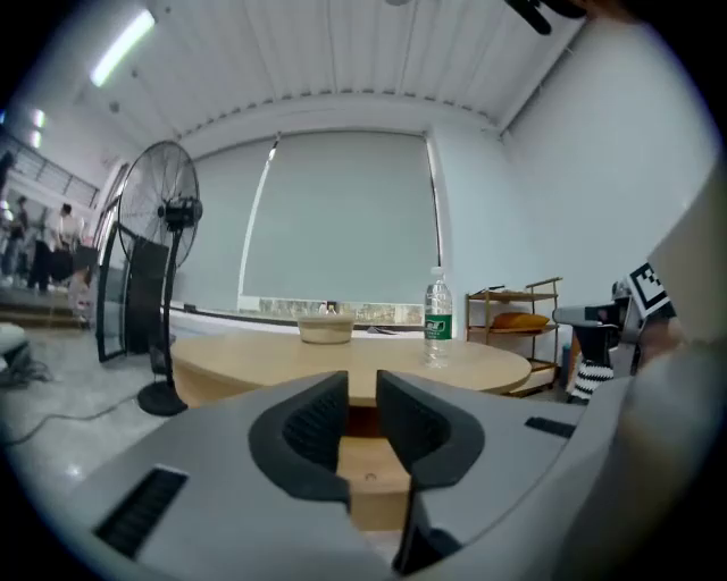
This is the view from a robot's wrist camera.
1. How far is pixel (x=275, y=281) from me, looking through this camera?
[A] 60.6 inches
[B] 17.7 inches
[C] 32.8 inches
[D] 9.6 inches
[A]
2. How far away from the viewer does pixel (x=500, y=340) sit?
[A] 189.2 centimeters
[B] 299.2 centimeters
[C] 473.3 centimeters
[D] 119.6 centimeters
[D]
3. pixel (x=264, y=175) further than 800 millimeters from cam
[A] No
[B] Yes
[B]
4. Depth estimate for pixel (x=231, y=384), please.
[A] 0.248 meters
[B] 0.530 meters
[A]
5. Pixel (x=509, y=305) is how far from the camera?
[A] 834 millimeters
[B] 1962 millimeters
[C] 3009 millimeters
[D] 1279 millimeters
[D]
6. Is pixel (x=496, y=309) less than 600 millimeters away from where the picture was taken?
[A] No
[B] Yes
[A]
